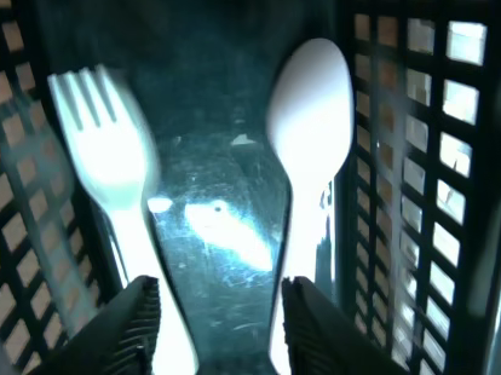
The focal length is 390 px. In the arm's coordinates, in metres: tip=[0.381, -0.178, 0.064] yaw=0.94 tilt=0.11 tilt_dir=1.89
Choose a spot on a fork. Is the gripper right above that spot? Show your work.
Fork: pixel (105, 128)
Spot straight below the gripper: (203, 182)
Error right in the picture: about -0.034 m
Error up in the picture: about 0.027 m
Picture right, in the arm's axes = (cos(yaw), sin(yaw)) = (cos(0.94), sin(0.94)) = (0.590, 0.808)
Picture up, in the arm's axes = (-sin(yaw), cos(yaw)) = (-0.808, 0.590)
Move = error right * picture right + error up * picture up = -0.034 * (0.590, 0.808) + 0.027 * (-0.808, 0.590) = (-0.042, -0.012) m
Target = tip + move = (0.381, -0.178) + (-0.042, -0.012) = (0.339, -0.190) m
Length of the move = sqrt((-0.042)^2 + (-0.012)^2) = 0.044 m
Lined up (within 0.02 m)? 0.044 >= 0.02, so no
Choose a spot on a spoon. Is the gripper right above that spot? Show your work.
Spoon: pixel (312, 101)
Spot straight below the gripper: (203, 182)
Error right in the picture: about 0.036 m
Error up in the picture: about 0.037 m
Picture right, in the arm's axes = (cos(yaw), sin(yaw)) = (cos(0.94), sin(0.94)) = (0.590, 0.808)
Picture up, in the arm's axes = (-sin(yaw), cos(yaw)) = (-0.808, 0.590)
Move = error right * picture right + error up * picture up = 0.036 * (0.590, 0.808) + 0.037 * (-0.808, 0.590) = (-0.009, 0.051) m
Target = tip + move = (0.381, -0.178) + (-0.009, 0.051) = (0.372, -0.127) m
Length of the move = sqrt((-0.009)^2 + 0.051^2) = 0.052 m
Lined up (within 0.02 m)? 0.052 >= 0.02, so no
